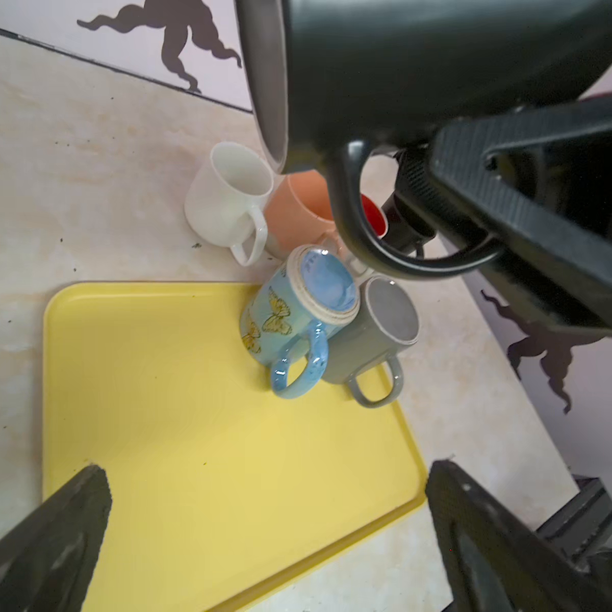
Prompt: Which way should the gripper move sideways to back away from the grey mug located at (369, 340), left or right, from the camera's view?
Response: Left

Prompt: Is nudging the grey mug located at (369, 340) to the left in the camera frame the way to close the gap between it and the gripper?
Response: Yes

